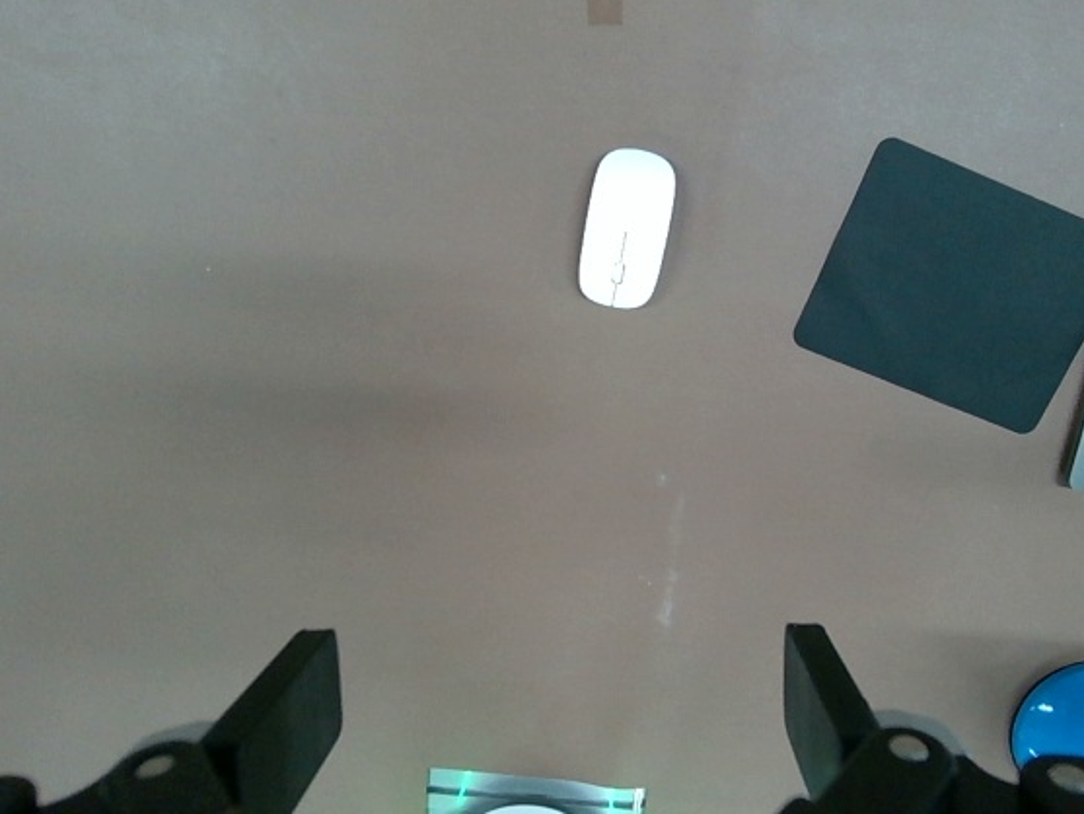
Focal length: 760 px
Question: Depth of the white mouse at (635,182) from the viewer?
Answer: ~52.4 cm.

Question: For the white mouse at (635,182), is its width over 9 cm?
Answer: No.

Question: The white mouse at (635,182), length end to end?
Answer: ~11.1 cm.

